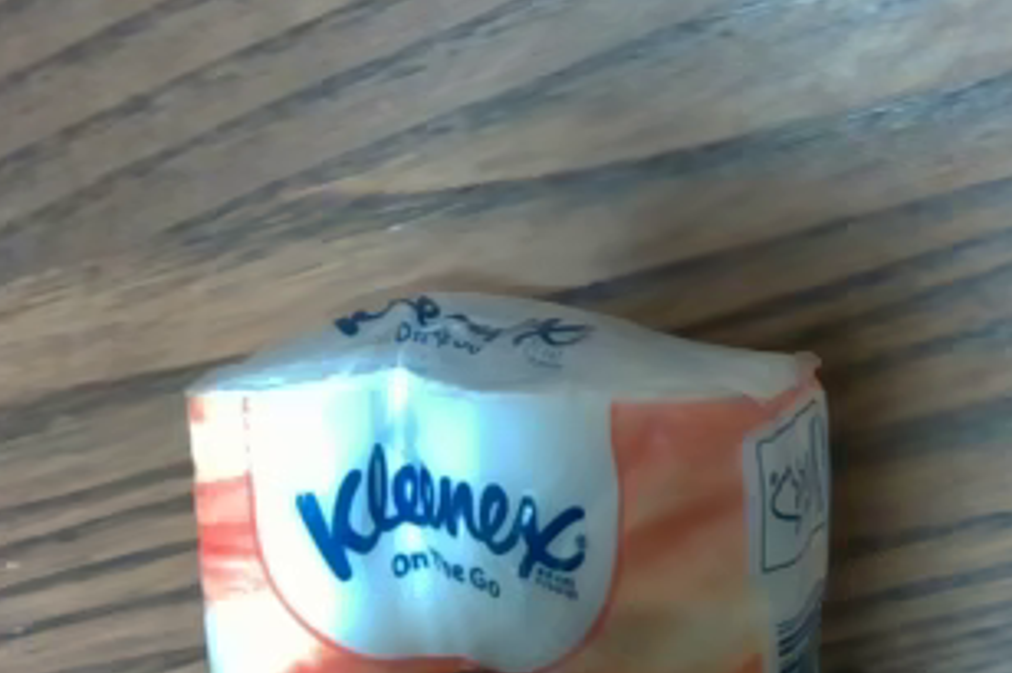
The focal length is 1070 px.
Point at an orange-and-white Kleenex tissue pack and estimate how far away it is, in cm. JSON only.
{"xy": [517, 477], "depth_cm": 8.2}
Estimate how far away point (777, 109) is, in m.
0.10
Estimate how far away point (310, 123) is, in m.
0.11
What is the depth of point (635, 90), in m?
0.10
